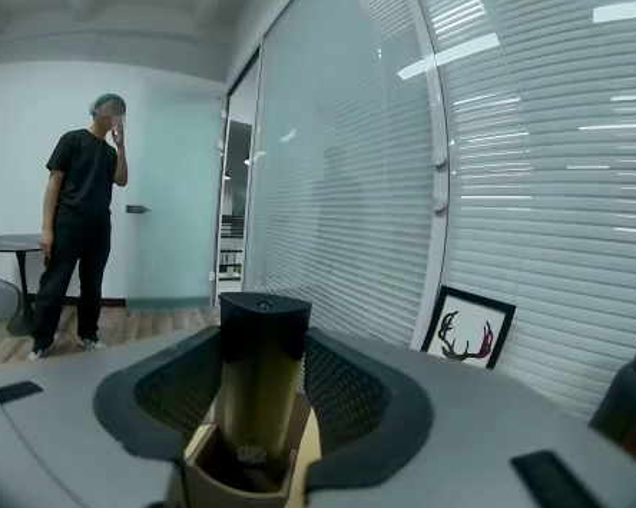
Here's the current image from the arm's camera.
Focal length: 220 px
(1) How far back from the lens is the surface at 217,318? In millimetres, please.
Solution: roughly 1983 millimetres
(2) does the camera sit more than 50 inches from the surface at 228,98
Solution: yes
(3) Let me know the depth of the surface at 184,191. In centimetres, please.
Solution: roughly 178.3 centimetres
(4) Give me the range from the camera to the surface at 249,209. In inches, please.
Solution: roughly 50.7 inches
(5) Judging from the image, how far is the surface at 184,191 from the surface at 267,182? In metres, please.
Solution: roughly 1.257 metres
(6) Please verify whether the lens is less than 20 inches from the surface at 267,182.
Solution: no
